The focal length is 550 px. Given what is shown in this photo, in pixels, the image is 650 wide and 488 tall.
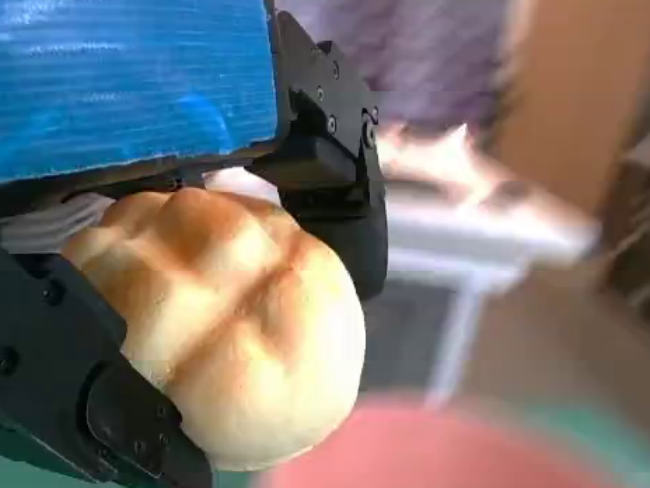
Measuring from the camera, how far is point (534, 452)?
1.063 ft

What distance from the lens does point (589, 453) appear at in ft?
1.672

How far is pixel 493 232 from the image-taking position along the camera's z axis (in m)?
1.103

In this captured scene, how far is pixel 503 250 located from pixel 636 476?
620 millimetres

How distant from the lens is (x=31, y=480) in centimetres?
33.5

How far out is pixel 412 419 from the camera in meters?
0.339

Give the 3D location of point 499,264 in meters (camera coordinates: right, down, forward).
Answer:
(0.334, 0.038, 1.093)

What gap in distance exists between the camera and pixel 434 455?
340 millimetres

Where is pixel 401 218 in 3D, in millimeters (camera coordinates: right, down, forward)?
(143, -50, 1066)

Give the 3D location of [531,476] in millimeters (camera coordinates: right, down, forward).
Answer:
(116, 130, 322)

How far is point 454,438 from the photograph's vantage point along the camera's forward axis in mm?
339

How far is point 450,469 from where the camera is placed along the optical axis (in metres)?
0.339

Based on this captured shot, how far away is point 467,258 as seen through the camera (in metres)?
1.097
